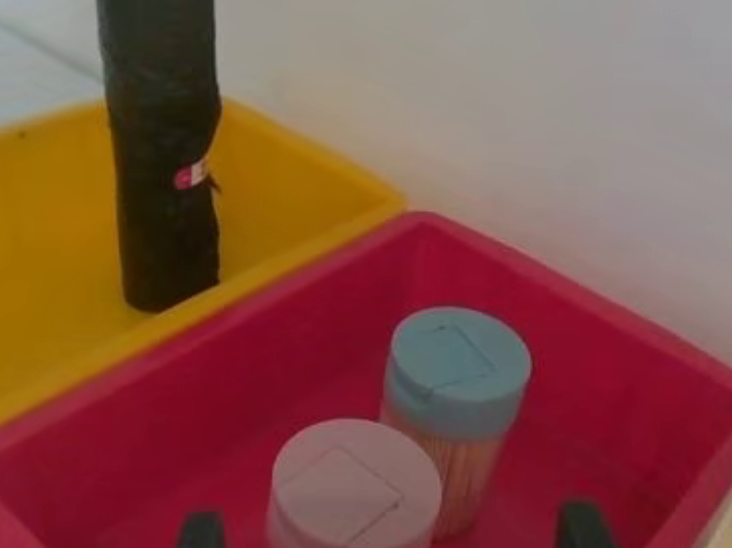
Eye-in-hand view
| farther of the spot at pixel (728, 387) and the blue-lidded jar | spot at pixel (728, 387) |
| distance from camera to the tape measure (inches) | Not in view |
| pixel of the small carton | Not found |
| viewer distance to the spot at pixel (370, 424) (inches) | 9.6 |
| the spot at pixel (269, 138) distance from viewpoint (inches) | 17.4 |
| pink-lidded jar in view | Yep |
